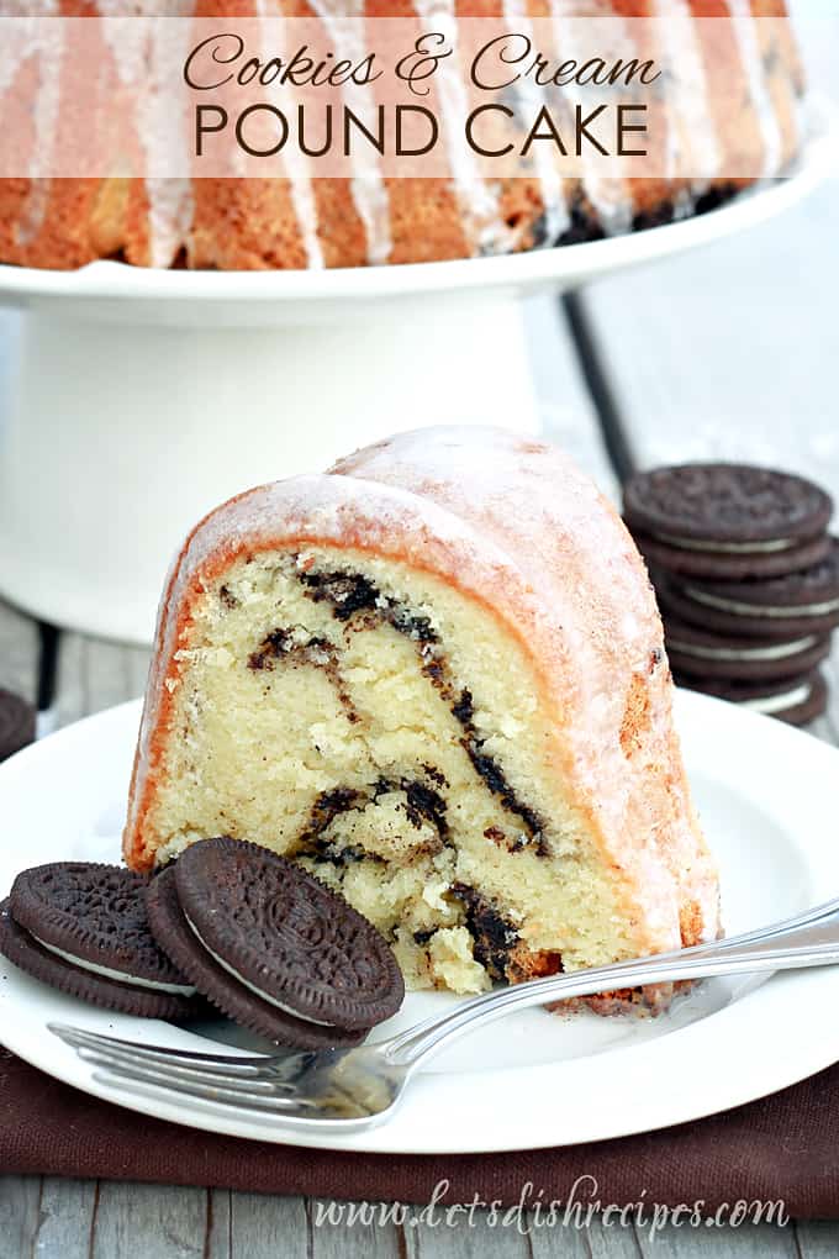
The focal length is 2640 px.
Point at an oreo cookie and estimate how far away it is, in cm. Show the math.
Position in the image: (274, 946)
Edge pixels: (164, 873), (388, 1016)
Apparent size = sqrt((388 - 164)^2 + (1016 - 873)^2) = 266 px
Physical size: about 4.5 cm
Distance = focal length * physical size / apparent size = 2640 * 4.5 / 266 = 44.7 cm
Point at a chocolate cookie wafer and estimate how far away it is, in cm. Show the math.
Position in the image: (230, 984)
Edge pixels: (146, 897), (349, 1047)
Apparent size = sqrt((349 - 146)^2 + (1047 - 897)^2) = 252 px
Physical size: about 4.2 cm
Distance = focal length * physical size / apparent size = 2640 * 4.2 / 252 = 44.0 cm
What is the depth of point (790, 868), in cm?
51.2
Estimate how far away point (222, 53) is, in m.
0.60
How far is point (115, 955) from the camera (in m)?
0.44
